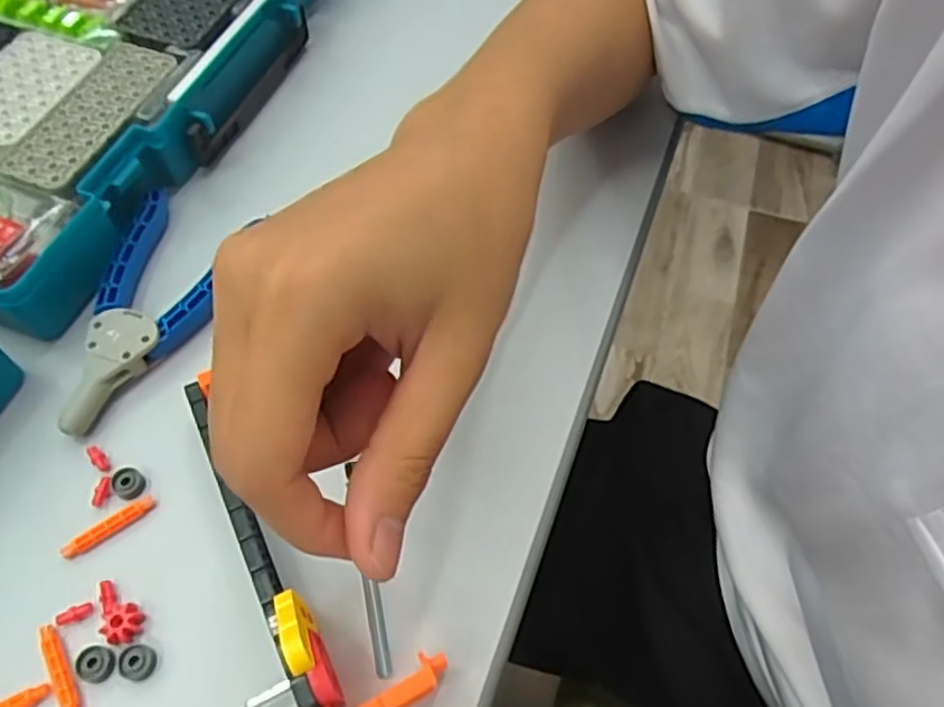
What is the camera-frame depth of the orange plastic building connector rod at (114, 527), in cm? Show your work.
Edges: (61, 556), (154, 498)
Real size across the line of sight ≈ 4.4 cm
Size in pixels = √((154 - 61)² + (556 - 498)²) = 110 px
Focal length ≈ 700 px
Distance from the camera = focal length × real size / size in pixels = 700 × 4.4 / 110 = 28.0 cm
